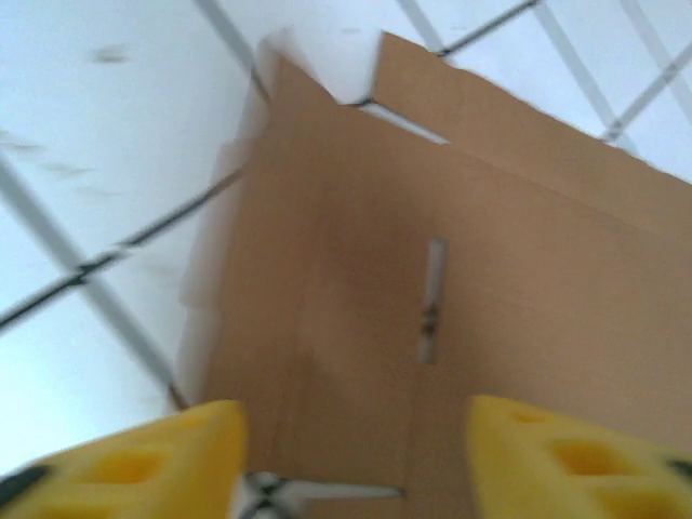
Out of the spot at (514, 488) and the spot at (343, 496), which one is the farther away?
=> The spot at (343, 496), it's more distant.
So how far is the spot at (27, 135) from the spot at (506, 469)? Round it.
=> roughly 17 cm
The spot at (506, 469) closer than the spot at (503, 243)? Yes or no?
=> Yes
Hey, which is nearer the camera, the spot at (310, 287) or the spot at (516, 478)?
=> The spot at (516, 478).
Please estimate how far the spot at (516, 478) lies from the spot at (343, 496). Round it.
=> roughly 11 cm
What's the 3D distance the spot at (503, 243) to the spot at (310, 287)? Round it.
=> Around 11 cm, point to point.
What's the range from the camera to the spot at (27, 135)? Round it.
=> The camera is 14 cm from the spot at (27, 135).
